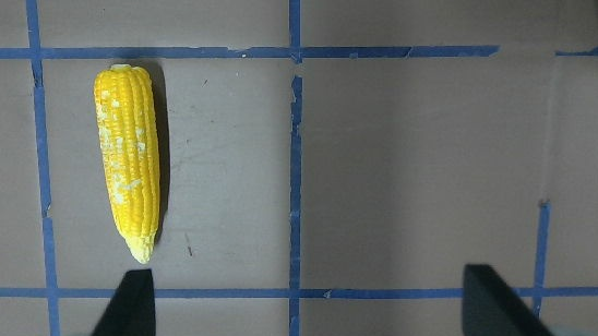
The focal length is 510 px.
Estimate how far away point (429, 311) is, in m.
0.51
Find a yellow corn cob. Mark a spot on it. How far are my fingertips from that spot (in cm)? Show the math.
Where the fingertips would meet: at (304, 279), depth ≈ 16.0 cm
Yellow corn cob: at (122, 87), depth ≈ 44.3 cm
Forward = object depth − fingertip depth = 44.3 − 16.0 = 28.3 cm
Right of the fingertips ≈ -13.7 cm
Down from the fingertips ≈ -6.6 cm
Straight-line distance = √(forward² + right² + down²) = √(28.3² + (-13.7)² + (-6.6)²) = 32.1 cm
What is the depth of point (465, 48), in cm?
46.6
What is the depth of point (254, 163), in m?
0.49
